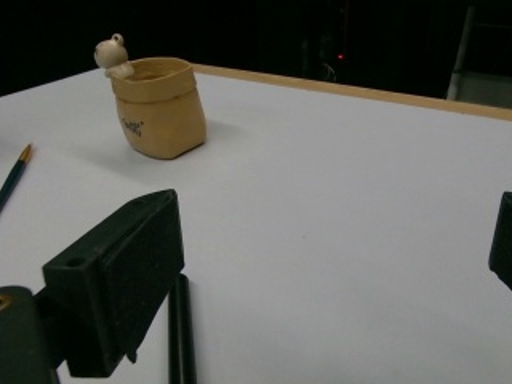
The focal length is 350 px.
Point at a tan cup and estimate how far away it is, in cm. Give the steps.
Position in the image: (160, 114)
Endpoints: (118, 118), (199, 98)
Span in pixels = sqrt((199 - 118)^2 + (118 - 98)^2) = 83 px
True span ≈ 7.7 cm
Distance = focal length * true span / span in pixels = 350 * 7.7 / 83 = 32.5 cm
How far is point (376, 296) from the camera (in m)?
0.193
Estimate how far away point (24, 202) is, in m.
0.281
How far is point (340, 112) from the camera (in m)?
0.412
